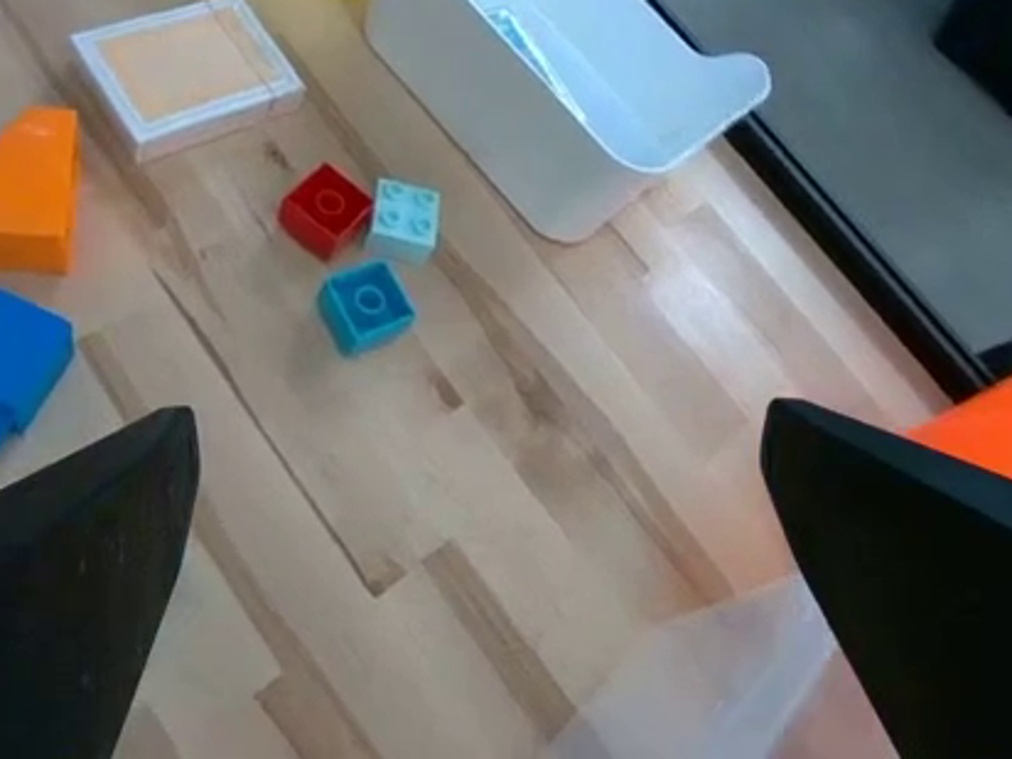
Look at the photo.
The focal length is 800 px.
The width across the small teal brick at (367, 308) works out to 0.04 m.
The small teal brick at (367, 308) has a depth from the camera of 0.36 m.
